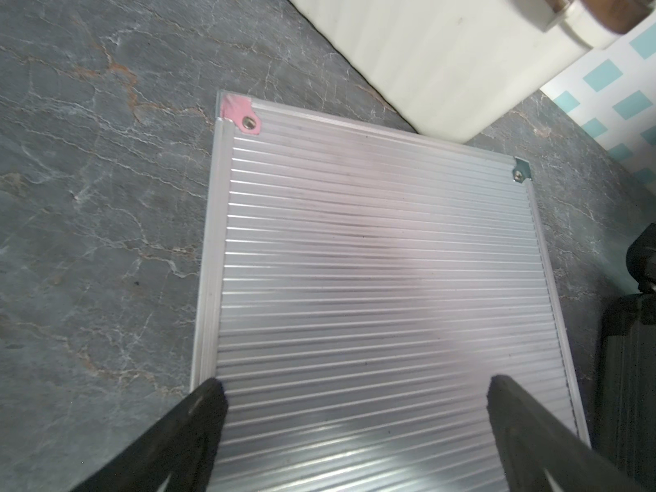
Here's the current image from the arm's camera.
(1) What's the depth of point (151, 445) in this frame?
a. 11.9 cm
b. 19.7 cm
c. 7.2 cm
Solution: c
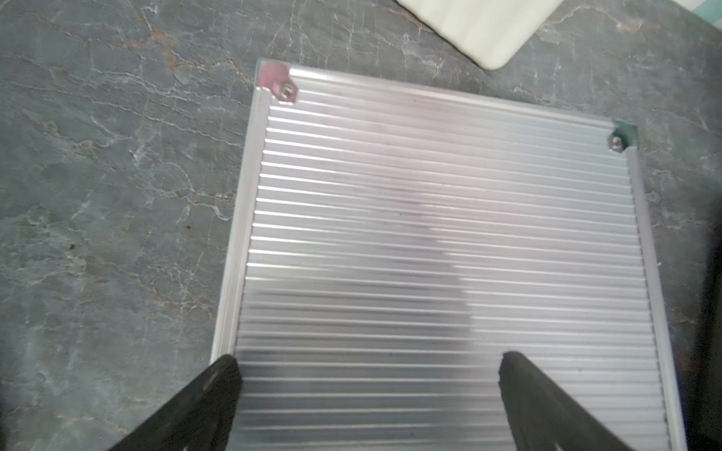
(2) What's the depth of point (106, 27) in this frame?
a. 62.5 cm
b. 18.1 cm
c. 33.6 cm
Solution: b
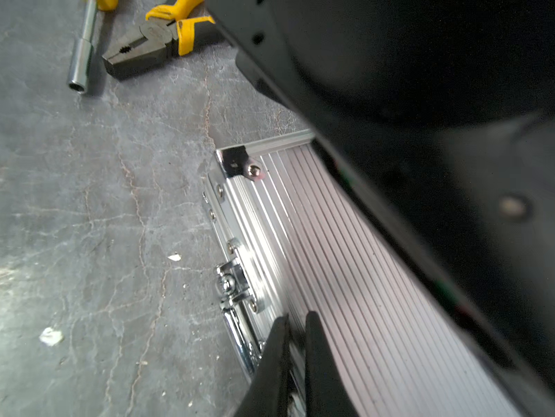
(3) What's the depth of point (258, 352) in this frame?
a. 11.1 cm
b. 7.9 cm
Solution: a
